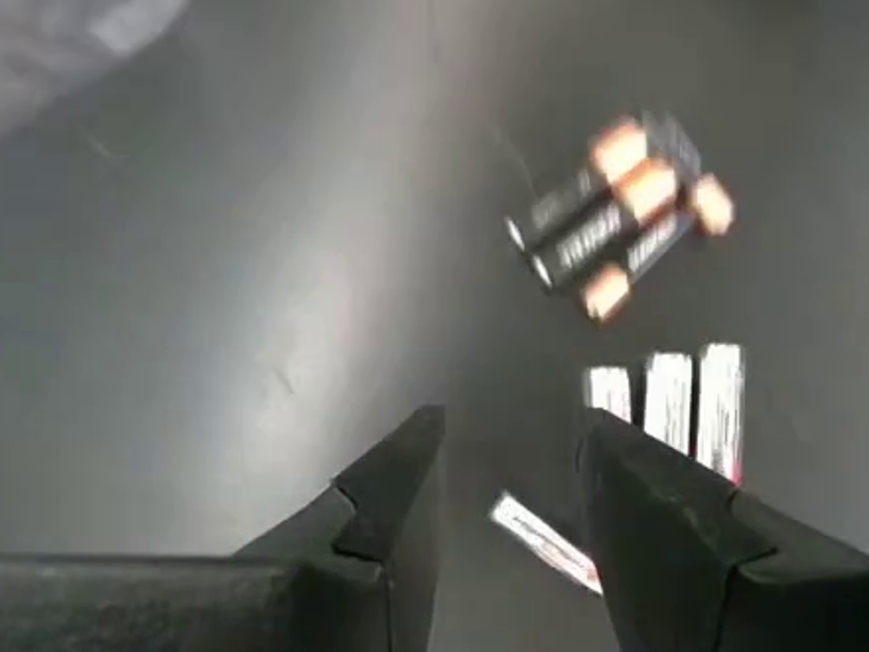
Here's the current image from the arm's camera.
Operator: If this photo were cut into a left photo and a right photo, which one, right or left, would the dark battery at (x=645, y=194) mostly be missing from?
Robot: Left.
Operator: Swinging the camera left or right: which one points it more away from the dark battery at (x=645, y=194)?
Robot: Left.
